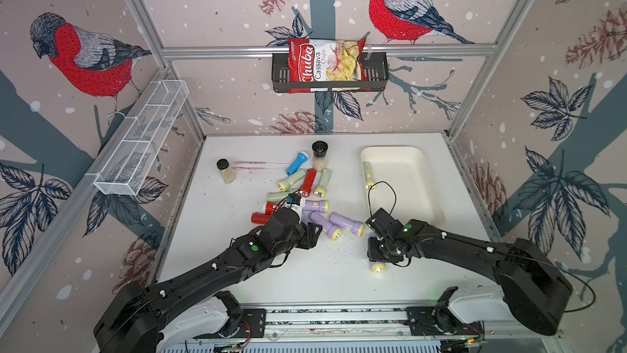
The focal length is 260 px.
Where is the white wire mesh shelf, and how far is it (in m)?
(122, 172), 0.711 m
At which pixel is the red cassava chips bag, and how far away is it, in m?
(309, 59), 0.886 m
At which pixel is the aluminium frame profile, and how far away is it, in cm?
(374, 51), 95.8 cm
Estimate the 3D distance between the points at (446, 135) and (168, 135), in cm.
118.0
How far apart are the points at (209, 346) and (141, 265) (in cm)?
34.7
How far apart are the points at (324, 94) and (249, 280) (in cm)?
79.7
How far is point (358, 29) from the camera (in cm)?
92.6
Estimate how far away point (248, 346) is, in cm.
71.4
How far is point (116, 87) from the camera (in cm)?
76.5
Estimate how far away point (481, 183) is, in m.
1.066
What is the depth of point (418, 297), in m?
0.798
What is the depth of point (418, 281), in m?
0.821
